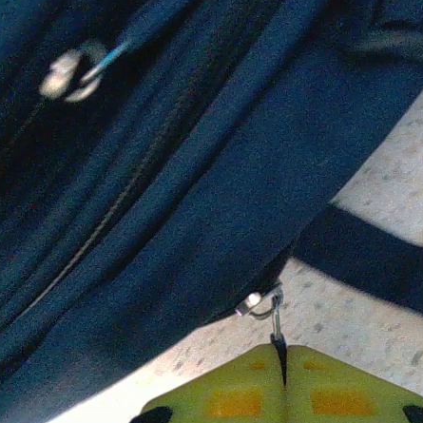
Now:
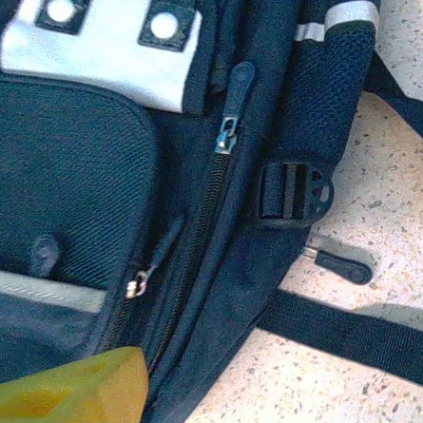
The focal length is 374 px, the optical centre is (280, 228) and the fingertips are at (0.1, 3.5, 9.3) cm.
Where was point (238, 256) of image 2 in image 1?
[302, 93]
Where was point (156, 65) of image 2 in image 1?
out of view
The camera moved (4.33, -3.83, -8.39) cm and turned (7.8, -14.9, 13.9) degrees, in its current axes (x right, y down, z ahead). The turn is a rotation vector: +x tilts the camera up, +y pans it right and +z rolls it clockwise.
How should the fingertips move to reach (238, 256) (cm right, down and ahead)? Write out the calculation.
In image 1: (302, 93)
Lens distortion: small
With the camera's turn undone = (302, 93) rotated by (-7.8, 14.9, -13.9) degrees = (372, 131)
Shift in x = 372 − 238 = 134 px
Pixels from centre = 372 − 280 = 92 px
Depth = (focal length × move right − pixels from centre × move ahead) / shift = (374 × 4.33 − 92 × (-8.39)) / 134 = (1619.42 − (-771.88)) / 134 = 2391.3 / 134 = 17.8 cm
Right of the camera = (x − centre x) × depth / focal length = (238 − 280) × 17.8 / 374 = -2.0 cm
Down from the camera = (y − centre y) × depth / focal length = (256 − 228) × 17.8 / 374 = 1.3 cm
Offset = (right, down, depth) − fingertips = (-2.0, 1.3, 17.8) − (0.1, 3.5, 9.3) = (-2.1, -2.2, 8.5) cm
Between the fingers? no
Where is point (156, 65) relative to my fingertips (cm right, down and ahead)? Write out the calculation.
In image 1: out of view, so can't triangulate
Depth ≈ 18.5 cm
Right of the camera ≈ -6.2 cm
Down from the camera ≈ -8.2 cm
Offset = (right, down, depth) − fingertips = (-6.2, -8.2, 18.5) − (0.1, 3.5, 9.3) = (-6.3, -11.7, 9.2) cm
Between the fingers? no
